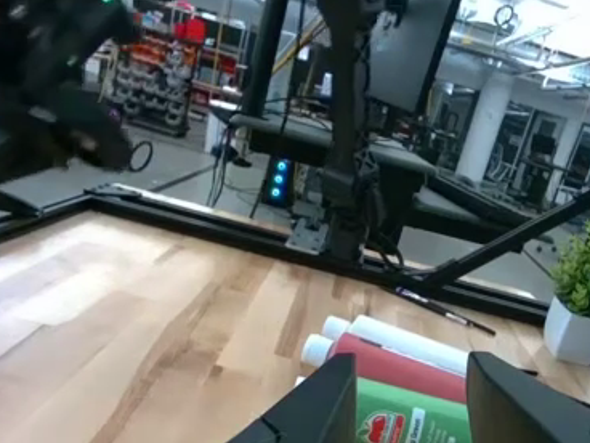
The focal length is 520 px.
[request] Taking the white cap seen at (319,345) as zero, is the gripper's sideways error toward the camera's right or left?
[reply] Right.
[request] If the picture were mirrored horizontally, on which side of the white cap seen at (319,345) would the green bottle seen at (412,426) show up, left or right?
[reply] Left.
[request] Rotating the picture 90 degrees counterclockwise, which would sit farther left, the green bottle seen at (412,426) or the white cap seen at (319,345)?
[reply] The white cap.
